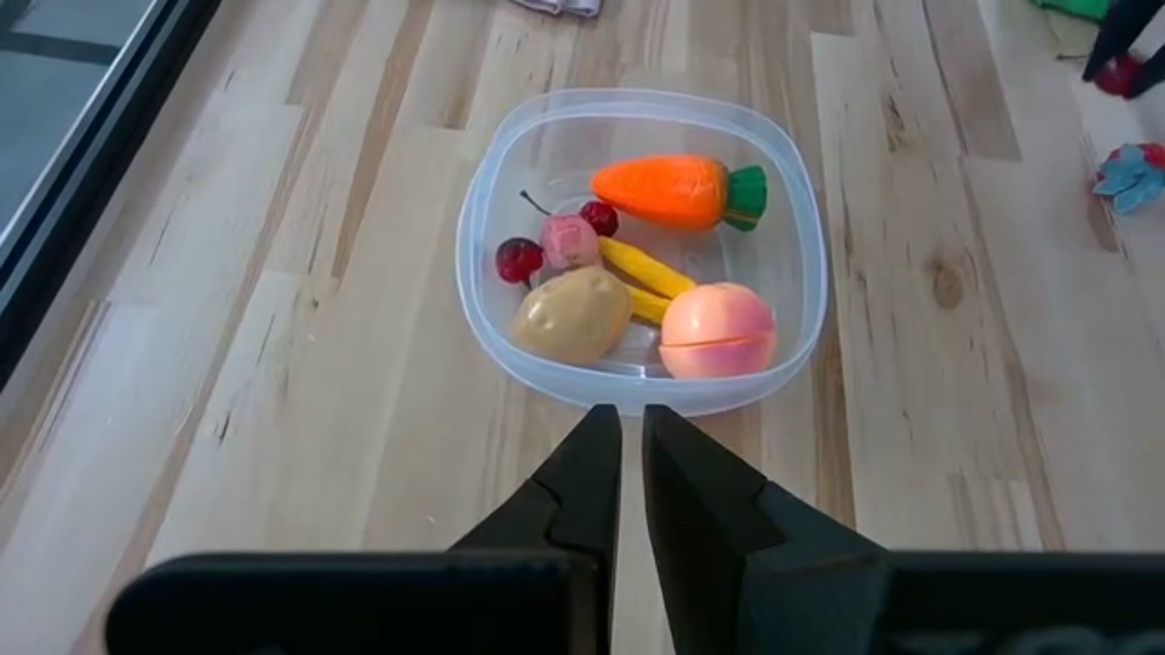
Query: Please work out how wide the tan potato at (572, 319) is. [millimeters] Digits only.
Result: 47
